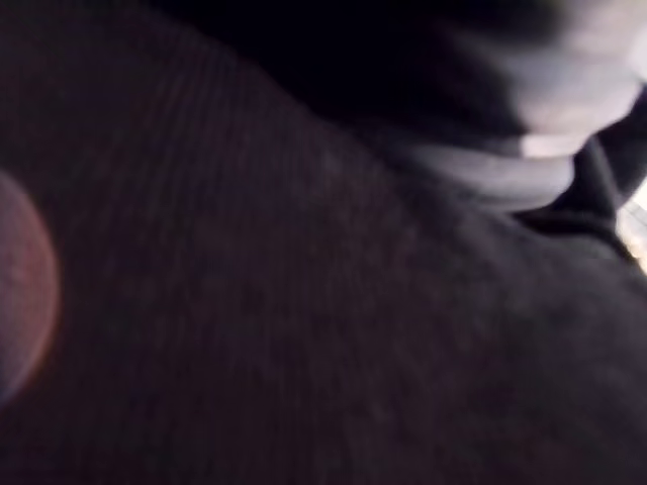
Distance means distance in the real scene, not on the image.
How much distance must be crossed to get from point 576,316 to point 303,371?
55 mm

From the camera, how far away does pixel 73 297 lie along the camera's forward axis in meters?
0.063

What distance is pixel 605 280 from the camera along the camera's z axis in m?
0.062

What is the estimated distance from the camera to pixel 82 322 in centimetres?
6.1

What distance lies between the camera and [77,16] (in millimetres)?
55

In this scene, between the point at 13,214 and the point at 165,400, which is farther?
the point at 13,214

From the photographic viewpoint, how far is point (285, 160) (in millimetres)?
58

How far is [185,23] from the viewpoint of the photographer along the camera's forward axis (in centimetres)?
6.2

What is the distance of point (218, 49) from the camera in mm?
63

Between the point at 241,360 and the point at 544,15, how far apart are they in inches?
3.73

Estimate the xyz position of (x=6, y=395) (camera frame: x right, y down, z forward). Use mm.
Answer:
(-55, 24, 51)

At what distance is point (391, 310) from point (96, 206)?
0.152 ft

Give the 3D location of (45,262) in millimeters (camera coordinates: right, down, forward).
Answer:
(-59, 2, 63)

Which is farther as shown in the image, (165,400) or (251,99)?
(251,99)

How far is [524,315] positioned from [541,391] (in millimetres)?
14

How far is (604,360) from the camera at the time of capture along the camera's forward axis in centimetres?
6.2

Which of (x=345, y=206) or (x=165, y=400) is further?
(x=345, y=206)

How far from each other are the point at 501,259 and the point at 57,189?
9.8cm

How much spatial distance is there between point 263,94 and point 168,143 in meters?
0.023

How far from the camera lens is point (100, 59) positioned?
0.054 m

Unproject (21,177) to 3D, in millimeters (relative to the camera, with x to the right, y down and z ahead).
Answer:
(-70, -17, 68)
